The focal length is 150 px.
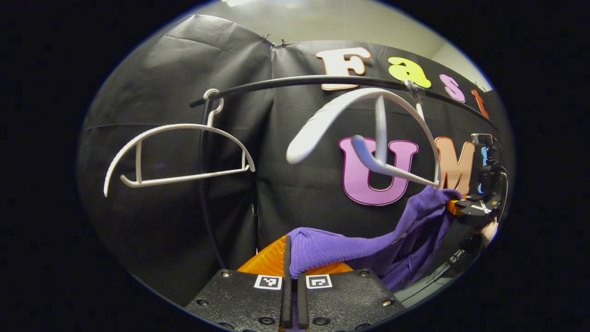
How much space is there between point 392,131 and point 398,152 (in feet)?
0.313

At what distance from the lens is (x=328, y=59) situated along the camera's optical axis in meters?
0.527

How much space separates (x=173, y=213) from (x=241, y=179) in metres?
0.292

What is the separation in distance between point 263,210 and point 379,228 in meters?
0.515

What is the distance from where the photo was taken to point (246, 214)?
56.1cm

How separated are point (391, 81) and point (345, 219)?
1.848 feet

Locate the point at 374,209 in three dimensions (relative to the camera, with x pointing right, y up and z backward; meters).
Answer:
(0.323, -0.188, -0.513)

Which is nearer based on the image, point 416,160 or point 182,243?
point 182,243

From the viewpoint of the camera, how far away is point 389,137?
1.581 ft

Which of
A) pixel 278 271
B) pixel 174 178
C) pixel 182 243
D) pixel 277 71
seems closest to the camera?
pixel 278 271

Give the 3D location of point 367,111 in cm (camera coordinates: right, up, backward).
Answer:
(29.4, 26.1, -51.0)

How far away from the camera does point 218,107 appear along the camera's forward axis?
0.771ft

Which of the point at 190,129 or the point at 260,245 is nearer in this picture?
the point at 190,129

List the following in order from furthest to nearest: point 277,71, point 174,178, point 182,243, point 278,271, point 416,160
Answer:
point 277,71, point 416,160, point 182,243, point 174,178, point 278,271

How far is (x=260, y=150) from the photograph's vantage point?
586 millimetres

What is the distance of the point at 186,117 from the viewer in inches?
11.28

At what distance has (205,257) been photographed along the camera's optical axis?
330 mm

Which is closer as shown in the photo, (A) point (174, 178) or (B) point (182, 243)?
(A) point (174, 178)

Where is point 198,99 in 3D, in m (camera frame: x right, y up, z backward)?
(-0.197, 0.159, -0.223)

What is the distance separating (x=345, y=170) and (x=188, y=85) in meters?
0.651

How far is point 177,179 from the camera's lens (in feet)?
0.537

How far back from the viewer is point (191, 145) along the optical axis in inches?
12.22

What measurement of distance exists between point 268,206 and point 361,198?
39.1cm
